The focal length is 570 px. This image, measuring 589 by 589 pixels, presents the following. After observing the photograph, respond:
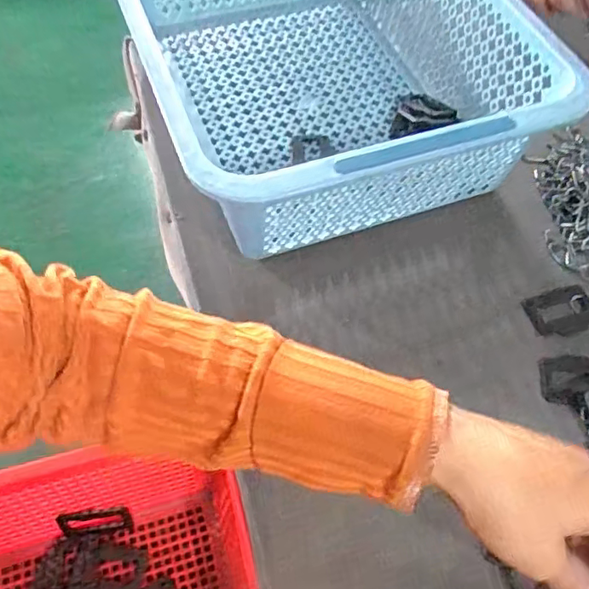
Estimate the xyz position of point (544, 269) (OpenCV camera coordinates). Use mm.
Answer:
(204, -20, 453)

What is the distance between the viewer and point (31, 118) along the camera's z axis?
4.621 feet

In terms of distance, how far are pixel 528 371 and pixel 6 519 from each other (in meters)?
0.387

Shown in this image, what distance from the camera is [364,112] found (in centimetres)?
55.4

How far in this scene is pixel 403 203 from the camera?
1.474 feet

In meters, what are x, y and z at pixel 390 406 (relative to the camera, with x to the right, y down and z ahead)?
(0.043, 0.049, 0.248)

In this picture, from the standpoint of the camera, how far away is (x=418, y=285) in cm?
44.2

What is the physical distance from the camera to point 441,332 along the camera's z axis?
1.394 ft

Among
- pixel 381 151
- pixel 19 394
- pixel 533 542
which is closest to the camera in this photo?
pixel 533 542

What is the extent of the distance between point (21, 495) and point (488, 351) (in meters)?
0.341

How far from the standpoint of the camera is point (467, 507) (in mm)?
241

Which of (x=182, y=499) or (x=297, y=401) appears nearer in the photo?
(x=297, y=401)

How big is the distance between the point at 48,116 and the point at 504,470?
1482 mm

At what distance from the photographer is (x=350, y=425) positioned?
24.6 cm

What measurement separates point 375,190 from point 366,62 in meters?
0.246

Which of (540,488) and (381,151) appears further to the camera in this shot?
(381,151)

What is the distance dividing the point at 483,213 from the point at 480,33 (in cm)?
15.6

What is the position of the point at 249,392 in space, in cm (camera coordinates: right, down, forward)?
(-2.0, 4.5, 25.8)

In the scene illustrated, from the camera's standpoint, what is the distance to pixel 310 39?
0.606m

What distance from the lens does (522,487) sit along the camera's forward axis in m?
0.239

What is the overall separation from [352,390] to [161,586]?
0.284 m

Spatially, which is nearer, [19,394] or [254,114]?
[19,394]

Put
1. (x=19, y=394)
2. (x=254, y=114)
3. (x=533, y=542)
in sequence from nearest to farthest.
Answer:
1. (x=533, y=542)
2. (x=19, y=394)
3. (x=254, y=114)
